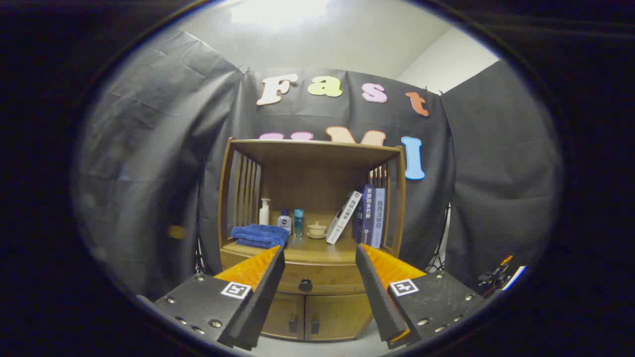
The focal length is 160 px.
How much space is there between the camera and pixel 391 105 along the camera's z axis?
958 millimetres

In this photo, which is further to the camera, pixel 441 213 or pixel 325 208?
pixel 441 213

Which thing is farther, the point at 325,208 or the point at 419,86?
the point at 419,86

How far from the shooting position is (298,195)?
776 millimetres

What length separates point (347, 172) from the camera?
79.9cm

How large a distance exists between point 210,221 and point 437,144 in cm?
156.6

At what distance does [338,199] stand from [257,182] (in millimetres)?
403

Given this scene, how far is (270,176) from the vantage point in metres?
0.782

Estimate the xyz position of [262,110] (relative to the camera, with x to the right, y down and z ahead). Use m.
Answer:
(-0.380, -0.554, 0.901)

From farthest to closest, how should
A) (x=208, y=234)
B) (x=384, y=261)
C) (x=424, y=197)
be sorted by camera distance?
1. (x=424, y=197)
2. (x=208, y=234)
3. (x=384, y=261)

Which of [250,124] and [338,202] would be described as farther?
[250,124]

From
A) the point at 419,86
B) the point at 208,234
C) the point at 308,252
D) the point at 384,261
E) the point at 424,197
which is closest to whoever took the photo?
the point at 384,261

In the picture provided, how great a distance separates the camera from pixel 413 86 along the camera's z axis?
3.346ft

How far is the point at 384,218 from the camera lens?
0.542 m

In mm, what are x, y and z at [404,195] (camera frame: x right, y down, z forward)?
(246, 34, 440)

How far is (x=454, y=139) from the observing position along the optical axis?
36.01 inches

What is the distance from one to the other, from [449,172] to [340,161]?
36.15 inches

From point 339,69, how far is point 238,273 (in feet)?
4.868

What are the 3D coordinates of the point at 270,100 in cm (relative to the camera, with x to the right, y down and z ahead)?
(-34.5, -65.2, 91.6)

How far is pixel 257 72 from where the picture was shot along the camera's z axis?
0.958m

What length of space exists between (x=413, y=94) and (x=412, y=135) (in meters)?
0.526

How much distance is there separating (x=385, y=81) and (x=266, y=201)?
1368 millimetres

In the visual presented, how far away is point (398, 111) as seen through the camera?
3.129ft
